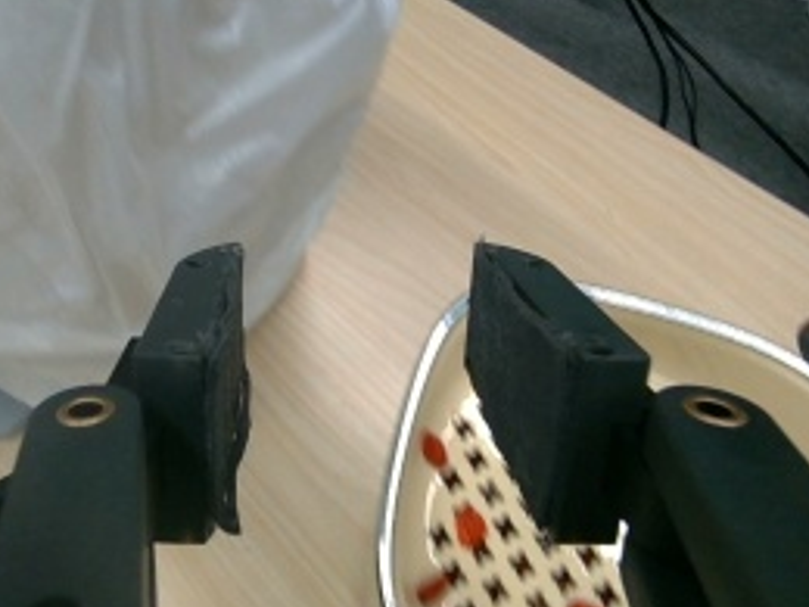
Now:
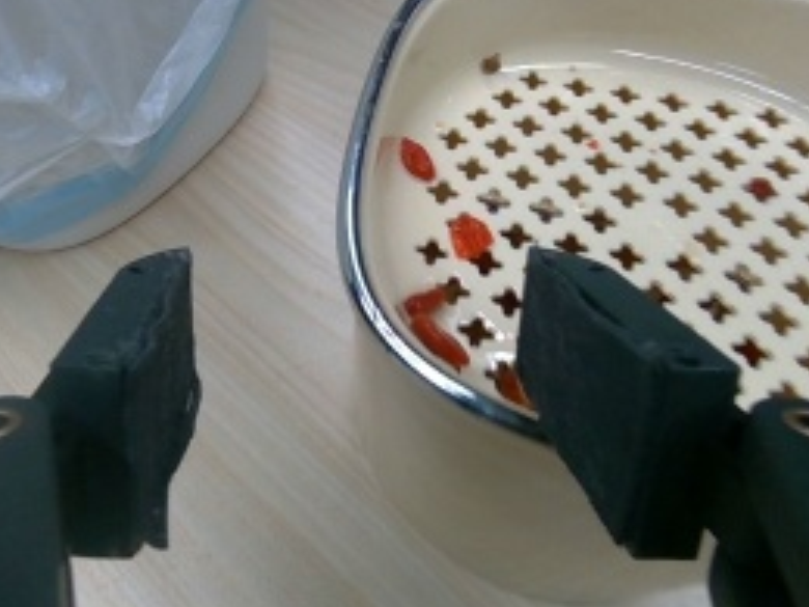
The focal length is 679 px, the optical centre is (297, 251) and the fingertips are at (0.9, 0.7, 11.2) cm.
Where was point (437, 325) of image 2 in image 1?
out of view
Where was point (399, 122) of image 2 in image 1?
[424, 414]
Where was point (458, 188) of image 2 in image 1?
[465, 478]
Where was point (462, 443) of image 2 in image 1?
out of view
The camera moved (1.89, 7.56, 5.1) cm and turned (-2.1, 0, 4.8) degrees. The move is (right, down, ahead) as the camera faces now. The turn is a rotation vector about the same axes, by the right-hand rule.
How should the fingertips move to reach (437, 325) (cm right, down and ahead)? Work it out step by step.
In image 1: out of view, so can't triangulate
Estimated depth ~ 13.9 cm
Right of the camera = (x - centre x) * depth / focal length = (437 - 297) * 13.9 / 679 = 2.9 cm
Down from the camera = (y - centre y) * depth / focal length = (325 - 251) * 13.9 / 679 = 1.5 cm
From the fingertips = (right, down, depth) - fingertips = (2.9, 1.5, 13.9) - (0.9, 0.7, 11.2) = (2.0, 0.8, 2.7) cm
Between the fingers? no
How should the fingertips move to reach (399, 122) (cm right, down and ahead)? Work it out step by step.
In image 1: (424, 414)
Lens distortion: small
With the camera's turn undone = (424, 414) rotated by (2.1, 0, -4.8) degrees = (435, 377)
Parallax in y = 377 - 122 = 255 px
Pixels from centre = 377 - 251 = 126 px
Depth = (focal length * move down - pixels from centre * move ahead) / parallax = (679 * 7.56 - 126 * 5.1) / 255 = (5133.24 - 642.6) / 255 = 4490.64 / 255 = 17.6 cm
Right of the camera = (x - centre x) * depth / focal length = (399 - 297) * 17.6 / 679 = 2.6 cm
Down from the camera = (y - centre y) * depth / focal length = (122 - 251) * 17.6 / 679 = -3.3 cm
From the fingertips = (right, down, depth) - fingertips = (2.6, -3.3, 17.6) - (0.9, 0.7, 11.2) = (1.7, -4.0, 6.4) cm
Between the fingers? no
